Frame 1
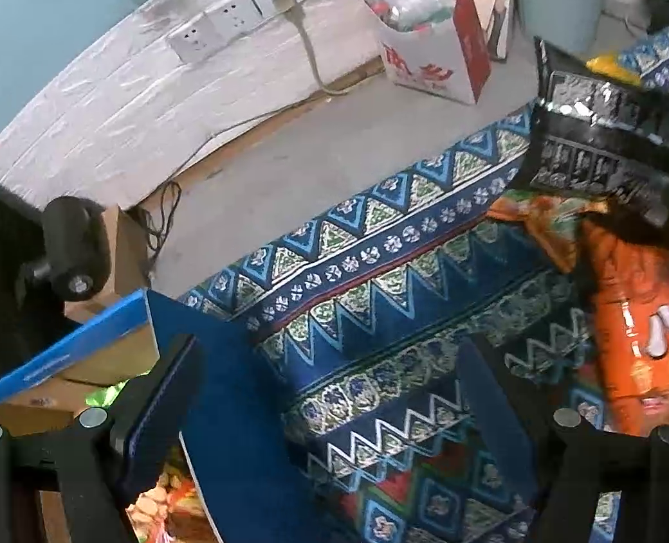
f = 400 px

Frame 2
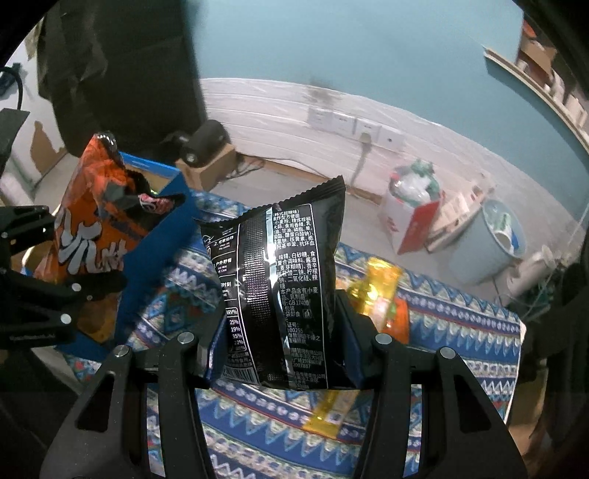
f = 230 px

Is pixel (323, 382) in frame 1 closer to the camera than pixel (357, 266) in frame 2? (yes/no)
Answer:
Yes.
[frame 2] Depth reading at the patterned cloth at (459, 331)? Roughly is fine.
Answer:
249mm.
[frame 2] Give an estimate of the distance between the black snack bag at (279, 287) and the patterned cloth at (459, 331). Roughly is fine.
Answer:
333mm.
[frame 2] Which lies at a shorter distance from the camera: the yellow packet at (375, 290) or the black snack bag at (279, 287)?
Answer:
The black snack bag.
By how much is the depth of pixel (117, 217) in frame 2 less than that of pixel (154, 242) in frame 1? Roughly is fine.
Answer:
733mm.
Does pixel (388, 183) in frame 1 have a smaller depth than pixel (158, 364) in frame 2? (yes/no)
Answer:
No.
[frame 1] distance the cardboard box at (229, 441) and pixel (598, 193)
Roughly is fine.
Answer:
230mm.
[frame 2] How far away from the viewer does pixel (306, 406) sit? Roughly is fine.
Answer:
227mm.
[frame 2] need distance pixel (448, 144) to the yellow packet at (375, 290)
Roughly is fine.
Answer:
652mm.
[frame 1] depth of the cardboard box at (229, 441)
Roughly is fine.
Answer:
180mm.
